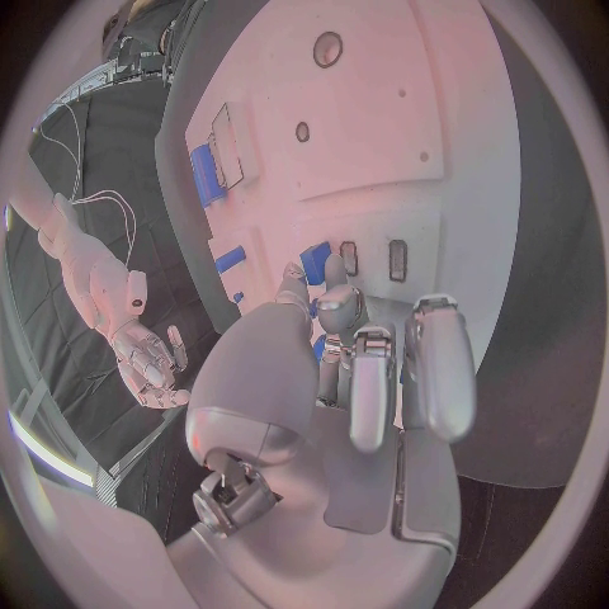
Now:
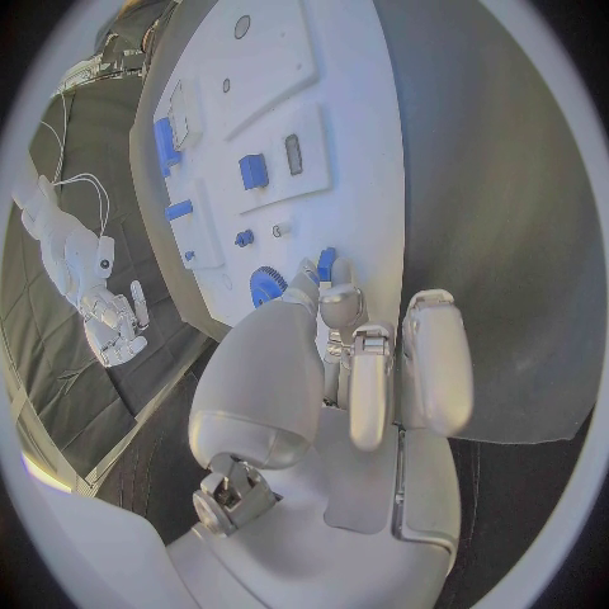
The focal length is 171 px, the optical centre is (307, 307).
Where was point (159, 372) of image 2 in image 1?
[187, 372]
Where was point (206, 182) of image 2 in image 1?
[264, 232]
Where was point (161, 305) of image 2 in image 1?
[190, 308]
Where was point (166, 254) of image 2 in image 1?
[203, 274]
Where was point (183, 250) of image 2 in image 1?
[228, 285]
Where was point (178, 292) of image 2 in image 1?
[214, 309]
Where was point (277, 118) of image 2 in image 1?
[378, 204]
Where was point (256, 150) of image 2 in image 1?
[346, 232]
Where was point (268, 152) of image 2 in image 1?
[363, 243]
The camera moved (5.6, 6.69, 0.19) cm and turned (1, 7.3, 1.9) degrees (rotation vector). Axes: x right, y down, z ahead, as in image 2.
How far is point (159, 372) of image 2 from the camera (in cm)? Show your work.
Same point in image 1: (187, 372)
Lens distortion: too large to triangulate
Estimated depth: about 93.7 cm
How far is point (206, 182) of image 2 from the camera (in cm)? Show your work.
Same point in image 1: (264, 232)
Lens distortion: too large to triangulate
Estimated depth: about 17.8 cm
